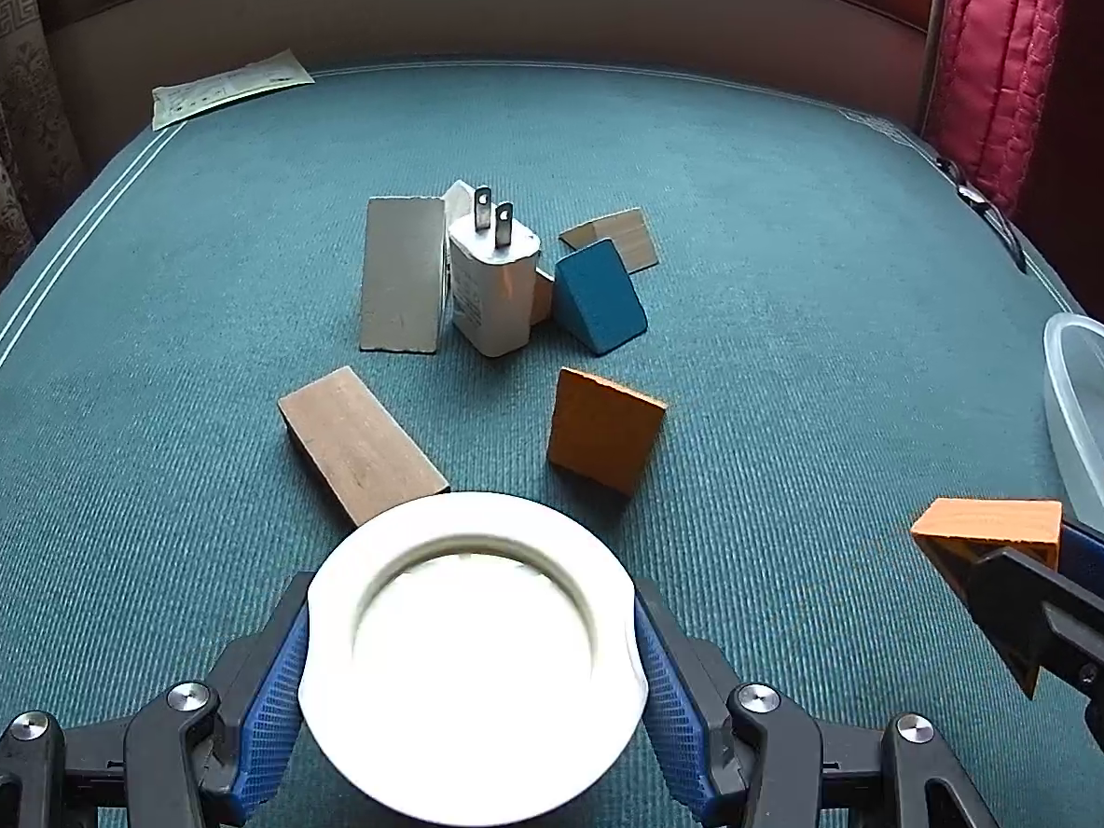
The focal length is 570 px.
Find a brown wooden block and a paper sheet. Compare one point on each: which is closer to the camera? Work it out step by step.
Brown wooden block: at (367, 460), depth ≈ 16.5 cm
Paper sheet: at (274, 73), depth ≈ 43.7 cm
Depths: 16.5 < 43.7
Closer to the camera: brown wooden block
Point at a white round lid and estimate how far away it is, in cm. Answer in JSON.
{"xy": [471, 670], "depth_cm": 9.9}
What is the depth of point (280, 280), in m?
0.243
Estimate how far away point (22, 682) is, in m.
0.127
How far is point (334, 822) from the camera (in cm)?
11.5
